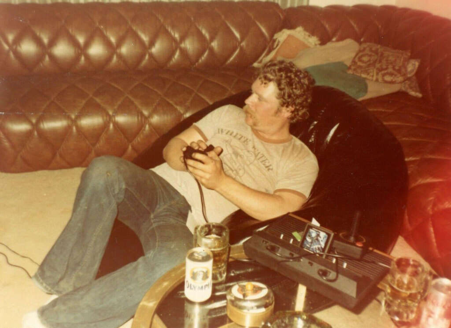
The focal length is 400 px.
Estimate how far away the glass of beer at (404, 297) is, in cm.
109.7
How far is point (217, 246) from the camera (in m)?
1.225
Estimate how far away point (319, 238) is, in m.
1.103
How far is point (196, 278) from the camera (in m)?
1.064
